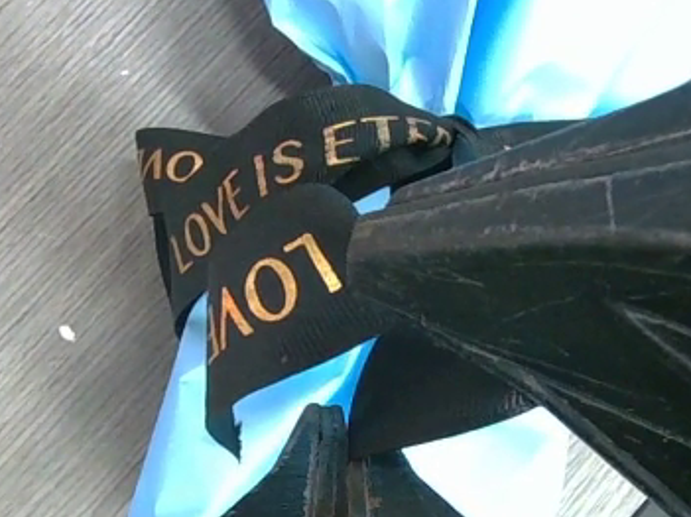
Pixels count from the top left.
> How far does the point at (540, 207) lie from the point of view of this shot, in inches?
About 3.0 in.
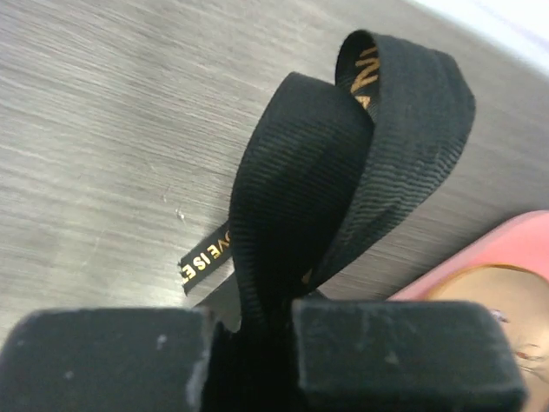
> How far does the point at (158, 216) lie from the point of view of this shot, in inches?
About 10.7 in.
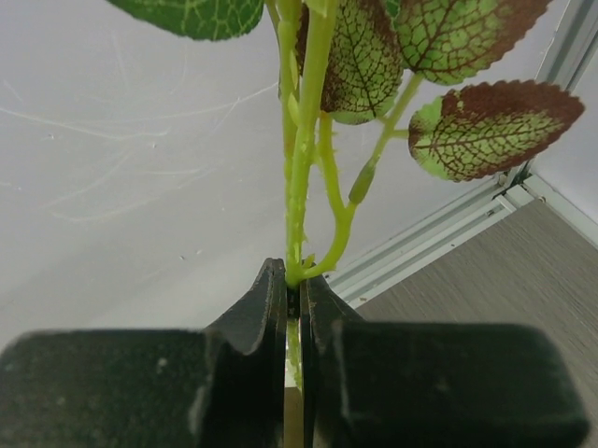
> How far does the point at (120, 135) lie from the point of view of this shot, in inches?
About 8.8 in.
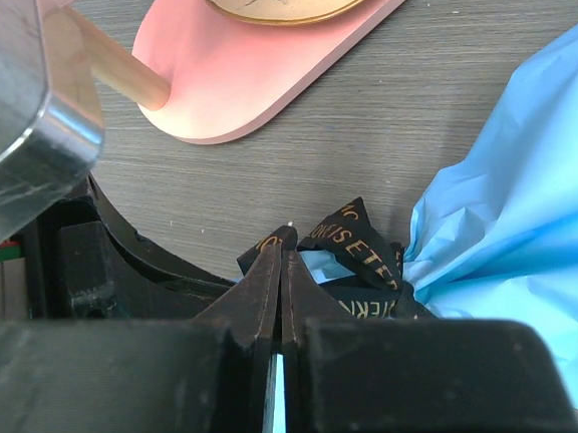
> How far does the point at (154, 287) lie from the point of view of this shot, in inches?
About 4.9 in.
